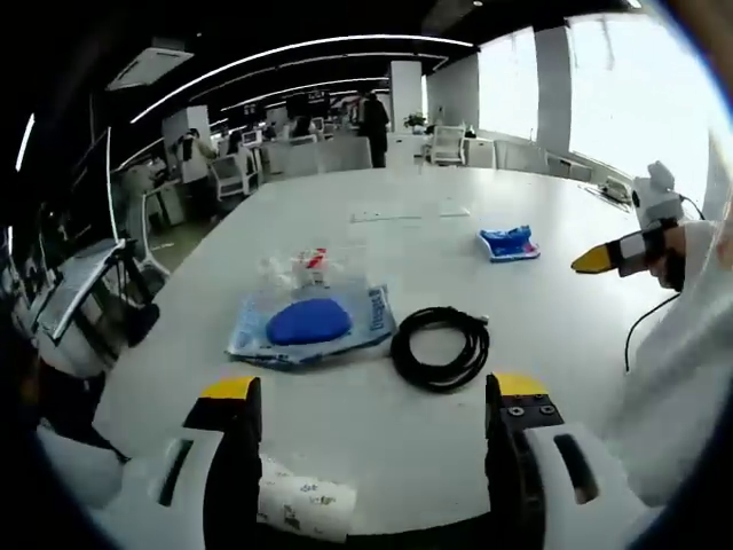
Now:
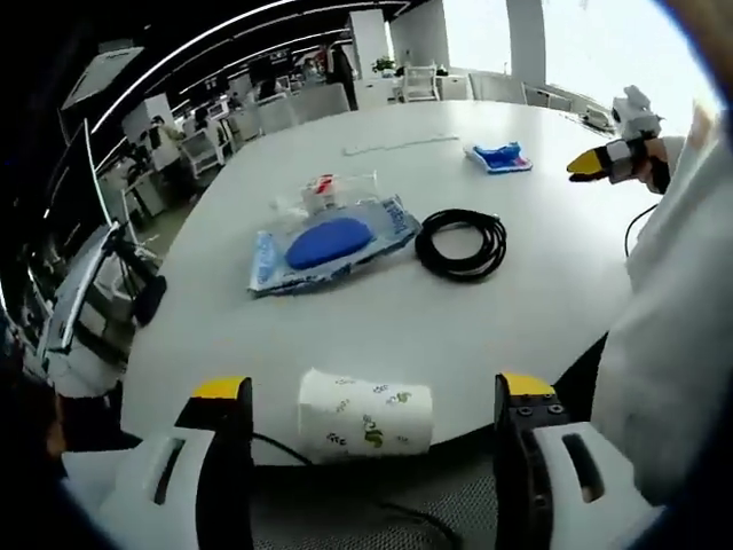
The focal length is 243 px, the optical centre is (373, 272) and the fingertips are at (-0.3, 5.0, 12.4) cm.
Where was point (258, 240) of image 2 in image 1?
[244, 302]
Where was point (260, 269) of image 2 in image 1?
[240, 334]
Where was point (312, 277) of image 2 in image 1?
[283, 357]
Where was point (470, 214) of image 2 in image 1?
[456, 315]
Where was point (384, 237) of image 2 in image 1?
[359, 332]
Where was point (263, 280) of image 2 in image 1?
[241, 345]
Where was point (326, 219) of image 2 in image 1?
[312, 296]
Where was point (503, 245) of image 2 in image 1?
[484, 354]
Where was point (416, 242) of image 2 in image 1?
[392, 341]
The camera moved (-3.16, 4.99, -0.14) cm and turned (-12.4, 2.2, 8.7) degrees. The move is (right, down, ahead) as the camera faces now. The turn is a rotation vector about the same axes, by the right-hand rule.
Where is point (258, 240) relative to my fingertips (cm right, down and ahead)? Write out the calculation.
Match in image 1: (244, 302)
Lens distortion: too large to triangulate
Depth ≈ 30.5 cm
Right of the camera ≈ -15.9 cm
Down from the camera ≈ -4.5 cm
From the fingertips = (right, down, depth) - fingertips = (-15.9, -4.5, 30.5) - (-0.3, 5.0, 12.4) = (-15.6, -9.5, 18.1) cm
Between the fingers? no
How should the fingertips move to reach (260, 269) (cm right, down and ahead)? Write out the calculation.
Match in image 1: (240, 334)
Lens distortion: too large to triangulate
Depth ≈ 28.1 cm
Right of the camera ≈ -14.2 cm
Down from the camera ≈ -0.4 cm
From the fingertips = (right, down, depth) - fingertips = (-14.2, -0.4, 28.1) - (-0.3, 5.0, 12.4) = (-13.9, -5.4, 15.7) cm
Between the fingers? no
